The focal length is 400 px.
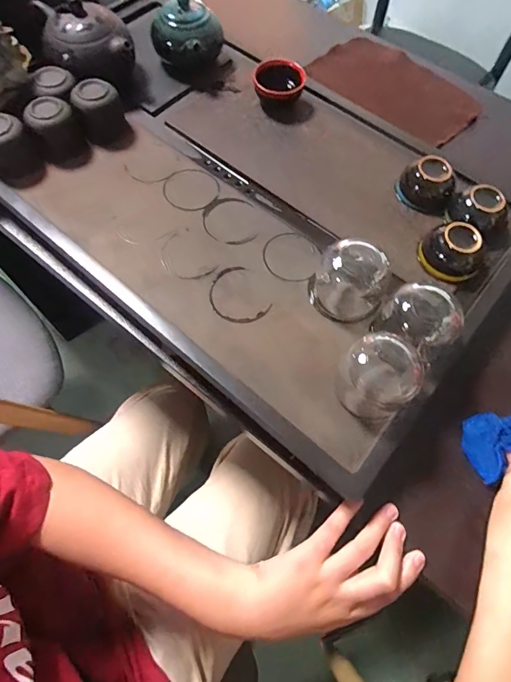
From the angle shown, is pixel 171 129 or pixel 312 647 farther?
pixel 312 647

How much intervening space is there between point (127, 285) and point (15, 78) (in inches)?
9.97

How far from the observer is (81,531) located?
320mm

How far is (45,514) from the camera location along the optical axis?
12.46 inches

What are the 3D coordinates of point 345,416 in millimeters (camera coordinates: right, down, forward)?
(74, 62, 331)

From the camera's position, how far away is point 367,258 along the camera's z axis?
1.119 ft

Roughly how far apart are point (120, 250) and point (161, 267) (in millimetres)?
46

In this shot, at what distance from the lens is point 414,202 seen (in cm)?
42.6

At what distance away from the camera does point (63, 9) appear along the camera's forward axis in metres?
0.43

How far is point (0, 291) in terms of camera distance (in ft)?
2.43

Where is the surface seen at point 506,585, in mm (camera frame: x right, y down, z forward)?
(170, 166, 273)

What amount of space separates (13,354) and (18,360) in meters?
0.01

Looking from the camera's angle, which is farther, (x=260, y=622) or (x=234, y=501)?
(x=234, y=501)

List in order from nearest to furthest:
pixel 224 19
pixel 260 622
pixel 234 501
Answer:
pixel 260 622, pixel 234 501, pixel 224 19

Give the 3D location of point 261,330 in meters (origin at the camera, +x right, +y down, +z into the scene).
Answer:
(0.005, -0.009, 0.360)

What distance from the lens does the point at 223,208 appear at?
1.363 feet

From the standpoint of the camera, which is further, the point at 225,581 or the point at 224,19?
the point at 224,19

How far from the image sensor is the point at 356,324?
1.196 ft

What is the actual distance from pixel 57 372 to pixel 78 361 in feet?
1.20

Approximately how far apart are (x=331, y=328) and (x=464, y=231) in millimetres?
156

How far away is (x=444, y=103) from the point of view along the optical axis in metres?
0.59

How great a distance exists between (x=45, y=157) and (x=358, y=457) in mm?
419

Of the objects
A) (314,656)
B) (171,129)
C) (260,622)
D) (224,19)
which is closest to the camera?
(260,622)
